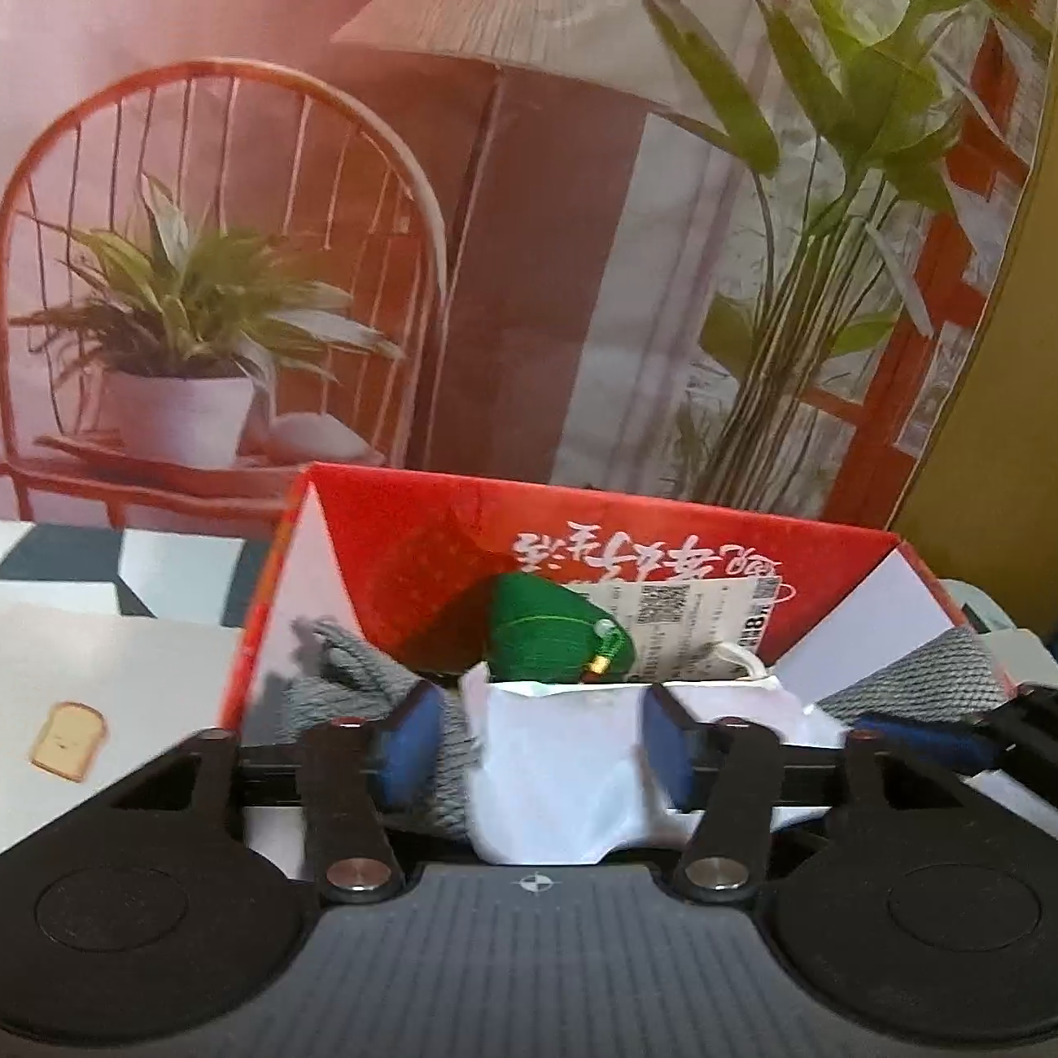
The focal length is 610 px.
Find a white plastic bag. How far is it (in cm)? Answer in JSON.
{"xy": [566, 766], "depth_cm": 15.1}
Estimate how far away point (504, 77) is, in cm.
31.5
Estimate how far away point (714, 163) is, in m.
0.37
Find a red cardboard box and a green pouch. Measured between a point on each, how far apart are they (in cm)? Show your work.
Red cardboard box: pixel (419, 530), depth ≈ 25.1 cm
Green pouch: pixel (549, 627), depth ≈ 24.3 cm
Gap across the image ≈ 6.7 cm
Depth gap = 25.1 - 24.3 = 0.8 cm
Distance = √(gap across the image² + depth gap²) = √(6.7² + 0.8²) = 6.7 cm
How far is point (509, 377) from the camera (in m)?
0.47
